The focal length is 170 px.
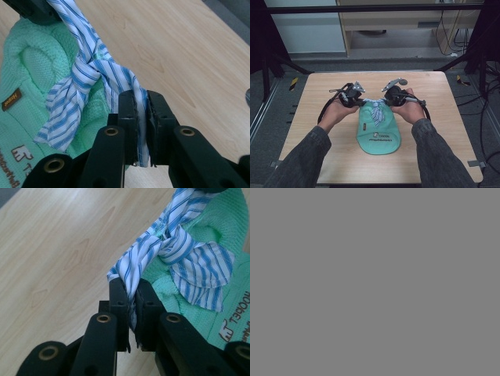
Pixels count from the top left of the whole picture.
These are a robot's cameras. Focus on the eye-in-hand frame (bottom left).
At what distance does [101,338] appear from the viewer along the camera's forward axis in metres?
0.059

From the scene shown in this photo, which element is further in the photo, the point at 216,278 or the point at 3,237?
the point at 3,237

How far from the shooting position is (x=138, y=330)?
8.1 centimetres

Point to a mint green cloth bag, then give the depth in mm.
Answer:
(249,302), 211 mm

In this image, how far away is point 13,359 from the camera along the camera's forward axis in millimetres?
201

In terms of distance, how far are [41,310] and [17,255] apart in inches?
4.09

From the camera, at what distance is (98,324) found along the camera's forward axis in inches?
2.61

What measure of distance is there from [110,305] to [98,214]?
0.760 ft

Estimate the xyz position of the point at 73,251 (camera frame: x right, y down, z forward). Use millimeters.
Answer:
(-77, -45, 249)

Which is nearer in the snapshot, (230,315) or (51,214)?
(230,315)

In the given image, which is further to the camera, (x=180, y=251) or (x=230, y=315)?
(x=230, y=315)

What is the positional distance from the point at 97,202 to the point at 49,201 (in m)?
0.087

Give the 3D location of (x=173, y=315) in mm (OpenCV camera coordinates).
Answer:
(20, 14, 73)

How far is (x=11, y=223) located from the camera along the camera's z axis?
0.273 meters

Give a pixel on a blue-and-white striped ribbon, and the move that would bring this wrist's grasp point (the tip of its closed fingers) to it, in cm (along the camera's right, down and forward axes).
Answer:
[179, 255], offset (3.1, -2.2, -1.3)

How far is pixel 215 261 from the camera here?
0.384ft

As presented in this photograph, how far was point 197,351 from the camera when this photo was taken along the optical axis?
0.178 feet

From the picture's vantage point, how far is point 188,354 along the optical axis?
53 millimetres

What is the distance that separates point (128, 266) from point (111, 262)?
0.509ft
